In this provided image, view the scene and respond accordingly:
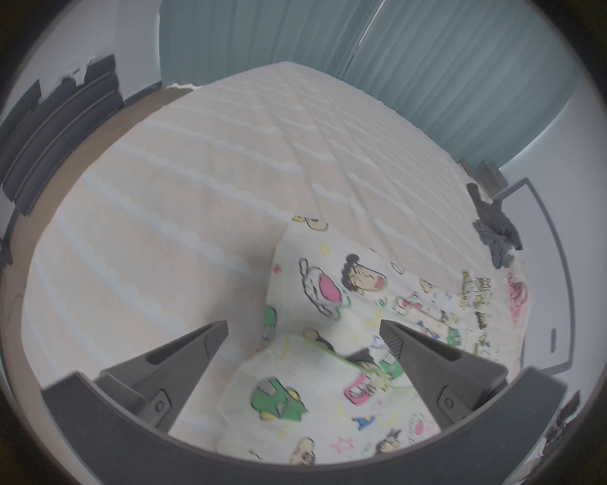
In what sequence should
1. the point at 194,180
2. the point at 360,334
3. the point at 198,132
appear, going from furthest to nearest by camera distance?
the point at 198,132 → the point at 194,180 → the point at 360,334

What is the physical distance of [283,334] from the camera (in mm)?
132

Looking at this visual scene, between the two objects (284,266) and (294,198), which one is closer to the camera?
(284,266)

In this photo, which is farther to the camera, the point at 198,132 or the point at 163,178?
the point at 198,132

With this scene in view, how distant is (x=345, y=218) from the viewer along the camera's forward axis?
220 millimetres

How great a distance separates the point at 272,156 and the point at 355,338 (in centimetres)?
26.2

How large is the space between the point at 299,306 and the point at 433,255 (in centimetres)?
28.6

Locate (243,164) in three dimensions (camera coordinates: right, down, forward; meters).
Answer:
(-0.084, -0.111, 0.210)

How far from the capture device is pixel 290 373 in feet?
0.351

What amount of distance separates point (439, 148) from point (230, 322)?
131.2 centimetres

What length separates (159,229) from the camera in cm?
14.1

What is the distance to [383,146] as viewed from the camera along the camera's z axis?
1.269 ft

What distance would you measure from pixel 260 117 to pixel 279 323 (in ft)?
1.155

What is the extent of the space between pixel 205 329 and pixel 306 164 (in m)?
0.248

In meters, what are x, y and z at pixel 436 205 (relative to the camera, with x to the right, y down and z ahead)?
(0.355, -0.099, 0.359)

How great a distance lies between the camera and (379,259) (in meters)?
0.198

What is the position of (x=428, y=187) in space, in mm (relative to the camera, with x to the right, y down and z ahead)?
(360, -161, 389)

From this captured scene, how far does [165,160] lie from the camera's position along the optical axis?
175 millimetres

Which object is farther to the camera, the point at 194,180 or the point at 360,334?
the point at 194,180

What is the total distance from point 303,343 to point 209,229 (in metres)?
0.145

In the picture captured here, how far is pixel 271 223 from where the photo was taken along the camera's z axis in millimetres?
186

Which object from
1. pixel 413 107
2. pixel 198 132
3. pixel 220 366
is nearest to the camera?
pixel 220 366

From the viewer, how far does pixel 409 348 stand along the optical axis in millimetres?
62
